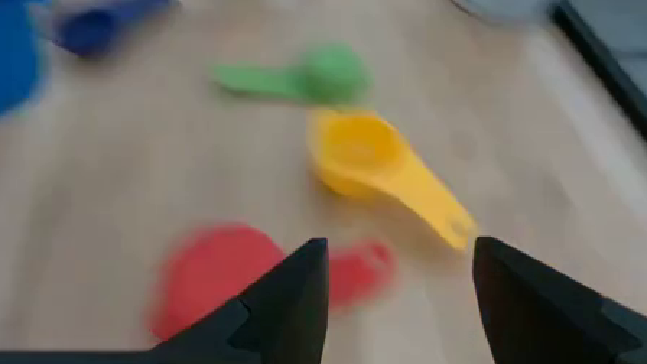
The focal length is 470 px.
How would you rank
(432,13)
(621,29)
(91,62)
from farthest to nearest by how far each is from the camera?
(621,29), (432,13), (91,62)

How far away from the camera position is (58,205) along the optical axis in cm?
31.0

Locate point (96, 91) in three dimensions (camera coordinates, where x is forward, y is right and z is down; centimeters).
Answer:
(38.0, -17.9, -7.1)

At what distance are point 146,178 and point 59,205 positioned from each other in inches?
2.14

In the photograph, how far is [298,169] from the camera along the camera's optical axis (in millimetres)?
352

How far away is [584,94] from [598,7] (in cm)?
237.3

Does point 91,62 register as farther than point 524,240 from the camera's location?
Yes

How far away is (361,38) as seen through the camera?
46.9 centimetres

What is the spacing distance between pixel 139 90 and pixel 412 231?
24.5 cm

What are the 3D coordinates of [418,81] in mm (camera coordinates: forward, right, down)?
(435, 90, -95)

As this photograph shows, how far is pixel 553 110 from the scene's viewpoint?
0.432 meters

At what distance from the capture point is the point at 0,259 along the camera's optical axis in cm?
28.4

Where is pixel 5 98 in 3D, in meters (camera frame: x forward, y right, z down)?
(0.191, -0.125, -0.033)

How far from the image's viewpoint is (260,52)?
0.435 metres

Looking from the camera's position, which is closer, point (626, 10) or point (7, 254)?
point (7, 254)

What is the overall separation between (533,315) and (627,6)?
9.793 ft

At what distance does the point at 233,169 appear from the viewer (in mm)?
345

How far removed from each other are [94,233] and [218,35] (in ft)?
0.745

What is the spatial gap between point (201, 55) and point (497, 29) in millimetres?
322

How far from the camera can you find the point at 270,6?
48.6 cm

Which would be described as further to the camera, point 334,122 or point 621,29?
point 621,29

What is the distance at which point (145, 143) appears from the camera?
0.352 m

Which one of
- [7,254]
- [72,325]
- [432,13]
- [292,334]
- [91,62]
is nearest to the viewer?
[292,334]
